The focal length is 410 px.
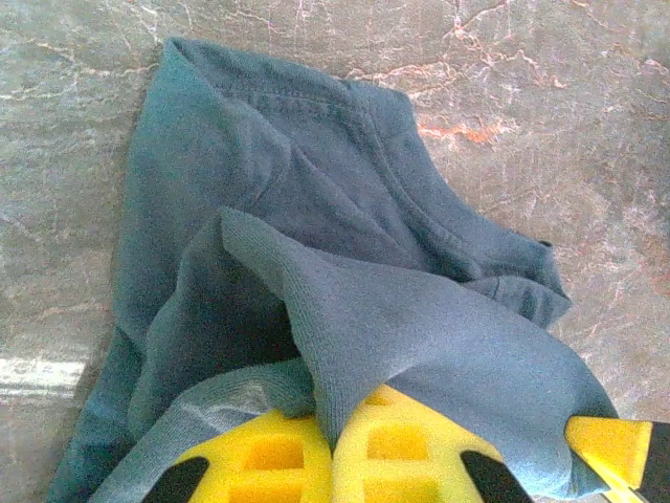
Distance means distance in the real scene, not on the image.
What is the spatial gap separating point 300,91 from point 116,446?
0.522 feet

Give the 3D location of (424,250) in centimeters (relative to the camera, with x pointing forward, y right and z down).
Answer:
(22.5, 5.2, -0.1)

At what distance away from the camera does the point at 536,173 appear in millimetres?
254

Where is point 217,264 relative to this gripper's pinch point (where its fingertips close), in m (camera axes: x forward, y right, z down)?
(0.049, -0.040, -0.031)

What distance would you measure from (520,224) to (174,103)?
0.713 ft

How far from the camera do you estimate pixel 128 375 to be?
161mm

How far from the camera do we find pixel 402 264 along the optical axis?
215mm

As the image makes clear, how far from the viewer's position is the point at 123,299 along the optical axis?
15.2 centimetres

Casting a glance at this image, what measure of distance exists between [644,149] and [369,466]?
356mm

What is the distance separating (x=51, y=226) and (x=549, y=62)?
0.254 metres

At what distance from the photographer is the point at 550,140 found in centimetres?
25.1

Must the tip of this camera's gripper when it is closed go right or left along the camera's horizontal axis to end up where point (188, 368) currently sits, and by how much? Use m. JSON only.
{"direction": "left", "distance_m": 0.053}

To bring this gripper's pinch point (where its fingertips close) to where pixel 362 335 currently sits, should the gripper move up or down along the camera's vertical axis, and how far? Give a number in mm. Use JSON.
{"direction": "up", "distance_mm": 17}

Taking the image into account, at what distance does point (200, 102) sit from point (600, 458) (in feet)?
0.834

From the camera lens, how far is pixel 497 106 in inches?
8.64

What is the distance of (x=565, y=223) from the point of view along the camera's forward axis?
28.8cm

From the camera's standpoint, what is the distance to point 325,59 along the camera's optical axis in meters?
0.165

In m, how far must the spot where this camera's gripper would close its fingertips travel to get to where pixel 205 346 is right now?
0.073

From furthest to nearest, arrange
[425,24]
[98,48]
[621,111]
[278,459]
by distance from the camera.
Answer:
1. [621,111]
2. [425,24]
3. [98,48]
4. [278,459]

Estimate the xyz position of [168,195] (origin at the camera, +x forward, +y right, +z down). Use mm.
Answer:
(146, -58, -20)

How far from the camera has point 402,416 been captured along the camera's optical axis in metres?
0.075

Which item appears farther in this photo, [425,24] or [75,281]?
[425,24]

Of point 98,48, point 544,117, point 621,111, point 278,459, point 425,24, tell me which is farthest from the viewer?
point 621,111

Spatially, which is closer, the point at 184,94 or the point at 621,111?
the point at 184,94

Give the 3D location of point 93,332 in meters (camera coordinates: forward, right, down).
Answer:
(0.156, -0.090, 0.031)

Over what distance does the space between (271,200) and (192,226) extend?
0.034 m
